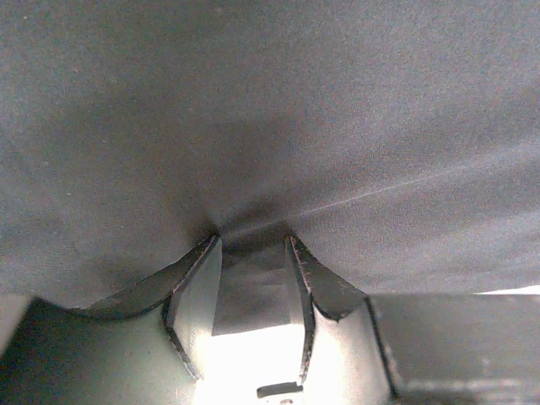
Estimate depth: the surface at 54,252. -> About 14.1 cm from the camera.
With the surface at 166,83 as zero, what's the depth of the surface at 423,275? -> Roughly 9.6 cm.
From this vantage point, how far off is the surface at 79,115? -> Depth: 9.8 cm.
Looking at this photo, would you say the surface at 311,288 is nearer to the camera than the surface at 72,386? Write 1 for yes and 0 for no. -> 0
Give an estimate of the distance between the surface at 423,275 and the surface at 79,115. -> approx 18.6 cm
